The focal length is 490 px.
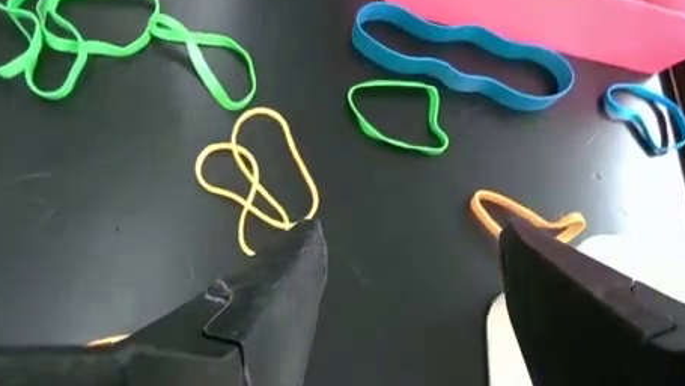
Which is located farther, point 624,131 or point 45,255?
point 624,131

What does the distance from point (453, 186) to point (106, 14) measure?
22.1 cm

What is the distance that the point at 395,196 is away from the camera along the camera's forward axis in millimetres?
278

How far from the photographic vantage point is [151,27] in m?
0.28

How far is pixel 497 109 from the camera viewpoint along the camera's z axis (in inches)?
12.53

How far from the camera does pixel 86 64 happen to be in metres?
0.26

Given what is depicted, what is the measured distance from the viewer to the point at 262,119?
10.85 inches

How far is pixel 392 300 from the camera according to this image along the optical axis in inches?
10.11

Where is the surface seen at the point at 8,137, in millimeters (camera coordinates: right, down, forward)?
(-159, -26, 241)

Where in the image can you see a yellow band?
(252, 175)

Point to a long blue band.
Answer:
(462,52)

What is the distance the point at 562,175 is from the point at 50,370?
12.66 inches

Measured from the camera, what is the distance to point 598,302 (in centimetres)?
6.7

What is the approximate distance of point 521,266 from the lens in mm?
91

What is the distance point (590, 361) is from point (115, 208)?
224 millimetres

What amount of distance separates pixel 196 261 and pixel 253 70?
113mm

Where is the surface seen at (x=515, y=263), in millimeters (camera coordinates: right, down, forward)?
(34, 14, 94)

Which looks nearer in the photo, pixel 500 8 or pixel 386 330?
pixel 386 330

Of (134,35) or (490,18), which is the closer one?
(134,35)
